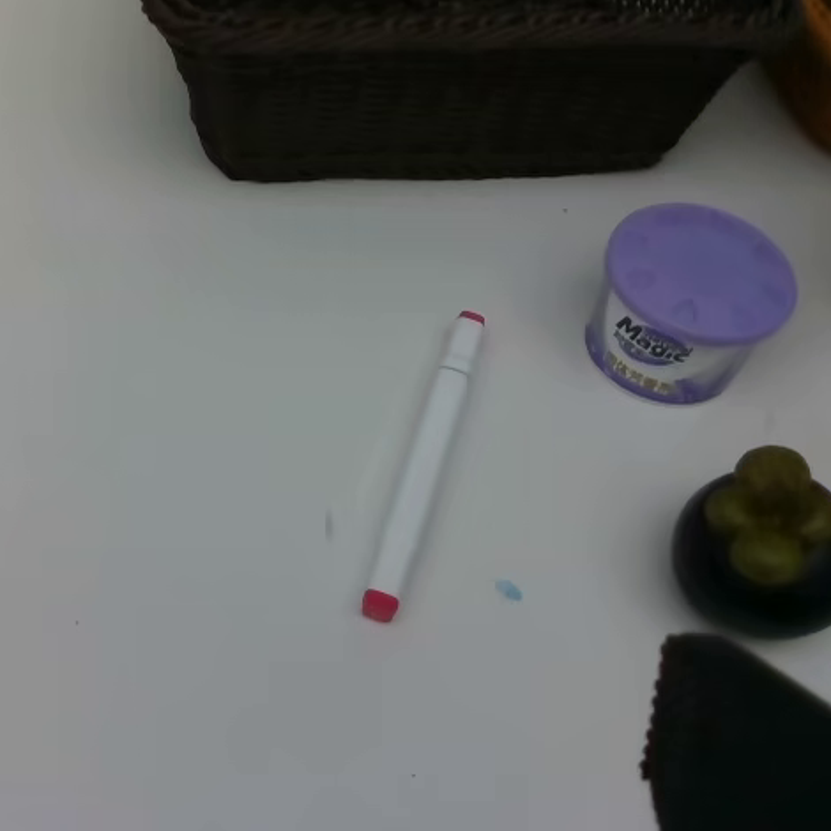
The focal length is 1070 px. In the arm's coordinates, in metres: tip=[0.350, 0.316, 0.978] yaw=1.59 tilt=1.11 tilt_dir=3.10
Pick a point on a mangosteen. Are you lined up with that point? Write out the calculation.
Mangosteen: at (762, 538)
Going straight down, the gripper lands: below the picture
Gap right in the picture ≈ 0.241 m
Gap up in the picture ≈ 0.203 m
Picture right, in the arm's axes = (cos(yaw), sin(yaw)) = (cos(1.59), sin(1.59)) = (-0.019, 1.000)
Picture up, in the arm's axes = (-sin(yaw), cos(yaw)) = (-1.000, -0.019)
Move = gap right × picture right + gap up × picture up = 0.241 × (-0.019, 1.000) + 0.203 × (-1.000, -0.019) = (-0.208, 0.237) m
New position = tip + move = (0.350, 0.316) + (-0.208, 0.237) = (0.142, 0.553) m
Distance to move = √((-0.208)² + 0.237²) = 0.315 m
Lined up (within 0.02 m)? 0.315 ≥ 0.02, so no
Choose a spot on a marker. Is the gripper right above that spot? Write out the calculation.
Marker: at (421, 465)
Going straight down, the gripper lands: below the picture
Gap right in the picture ≈ 0.107 m
Gap up in the picture ≈ 0.274 m
Picture right, in the arm's axes = (cos(yaw), sin(yaw)) = (cos(1.59), sin(1.59)) = (-0.019, 1.000)
Picture up, in the arm's axes = (-sin(yaw), cos(yaw)) = (-1.000, -0.019)
Move = gap right × picture right + gap up × picture up = 0.107 × (-0.019, 1.000) + 0.274 × (-1.000, -0.019) = (-0.276, 0.102) m
New position = tip + move = (0.350, 0.316) + (-0.276, 0.102) = (0.074, 0.418) m
Distance to move = √((-0.276)² + 0.102²) = 0.294 m
Lined up (within 0.02 m)? 0.294 ≥ 0.02, so no
